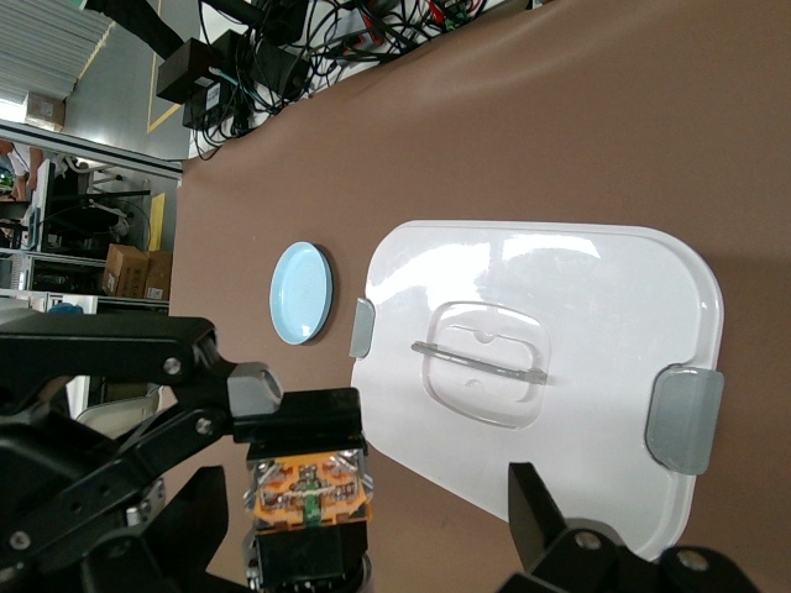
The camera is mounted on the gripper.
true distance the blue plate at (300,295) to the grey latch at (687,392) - 67.3 cm
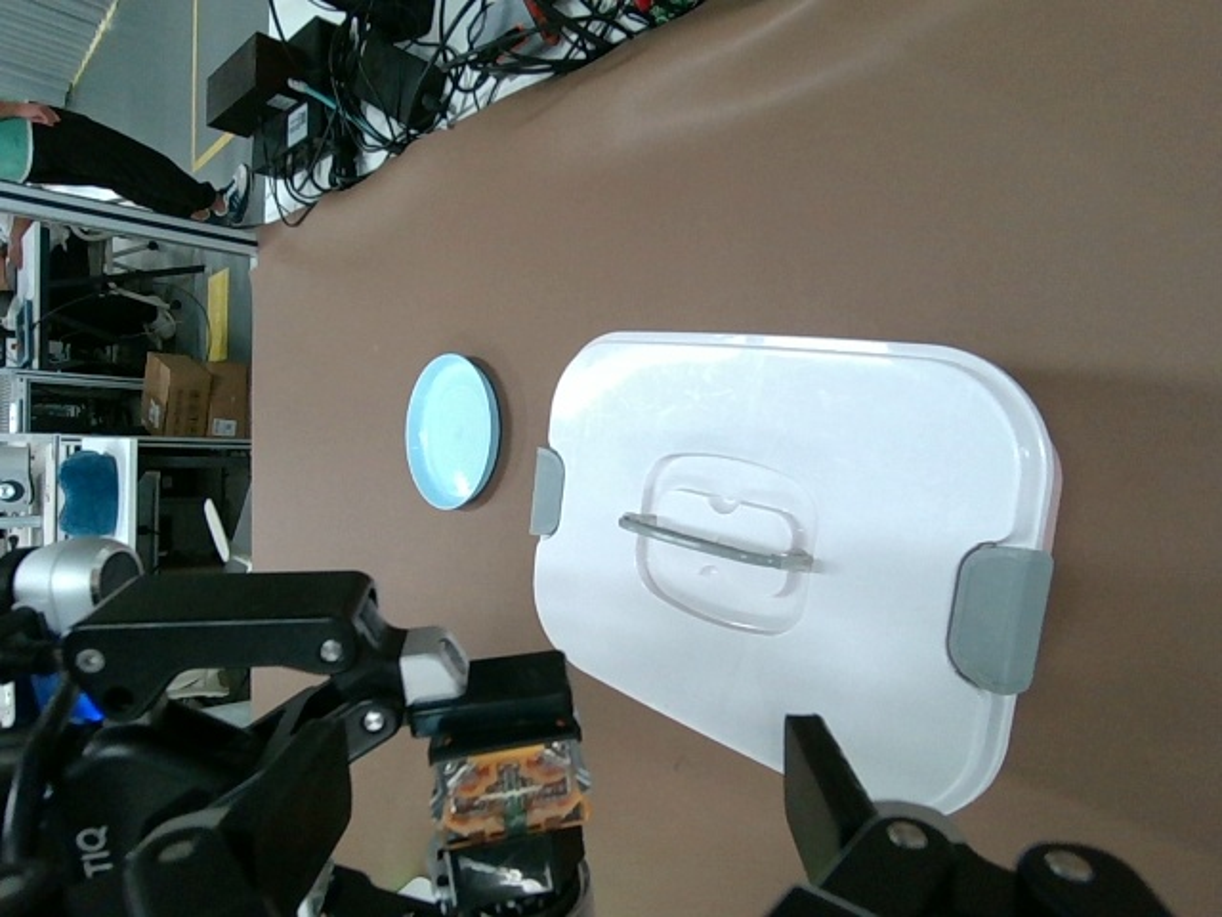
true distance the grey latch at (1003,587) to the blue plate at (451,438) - 67.7 cm
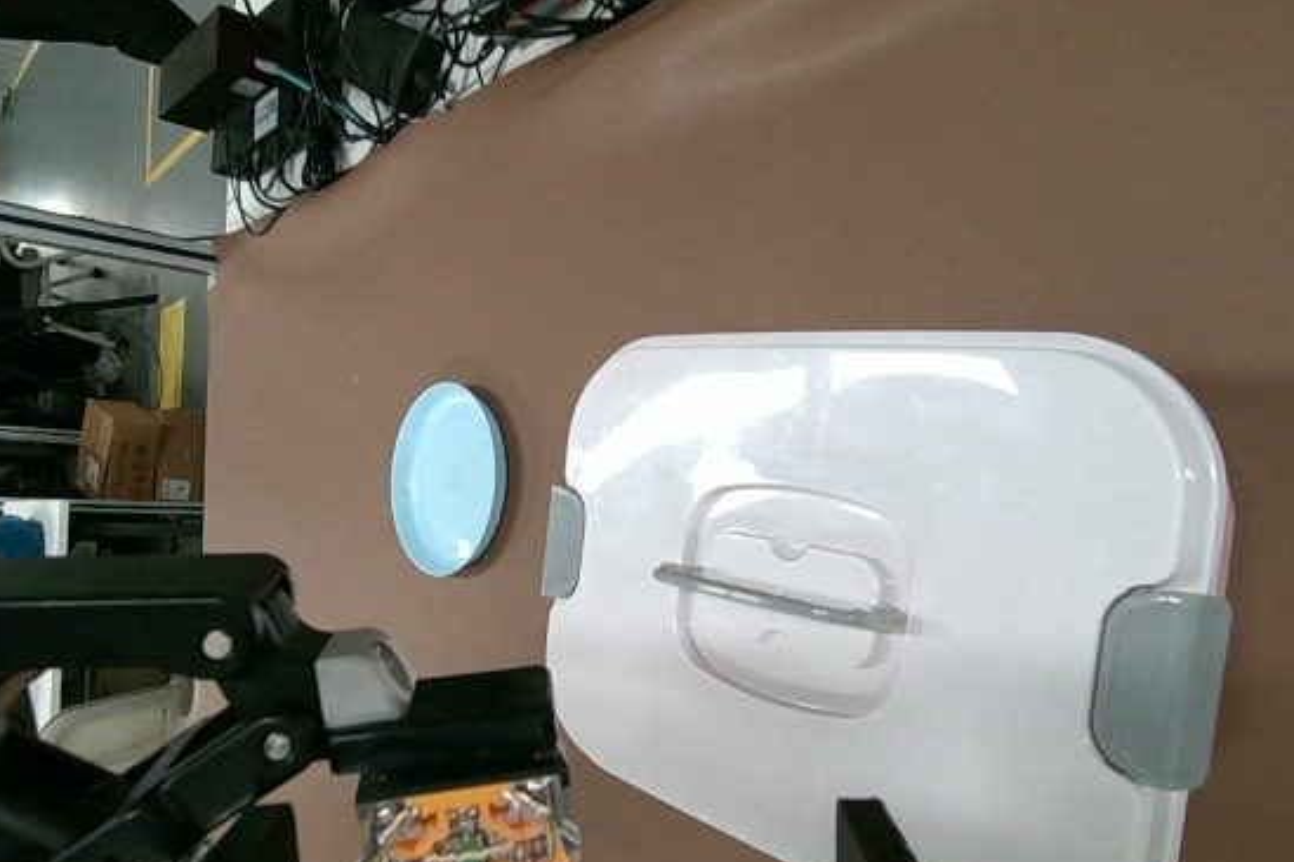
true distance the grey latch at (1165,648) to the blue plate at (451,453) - 67.6 cm
